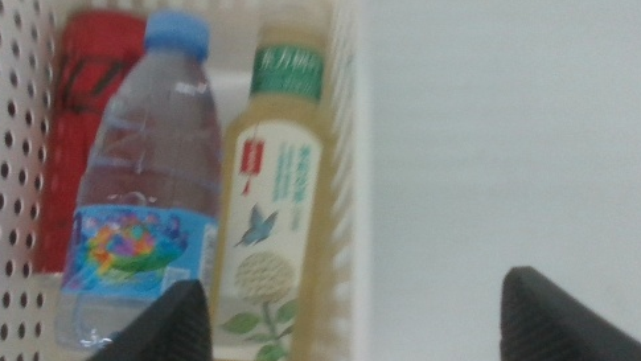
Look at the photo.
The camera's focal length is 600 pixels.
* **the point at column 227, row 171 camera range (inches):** 12.1
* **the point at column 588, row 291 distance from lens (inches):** 14.2
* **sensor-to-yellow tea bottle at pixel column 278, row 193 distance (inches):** 12.0
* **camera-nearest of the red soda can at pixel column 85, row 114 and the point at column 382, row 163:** red soda can at pixel column 85, row 114
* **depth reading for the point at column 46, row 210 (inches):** 12.8
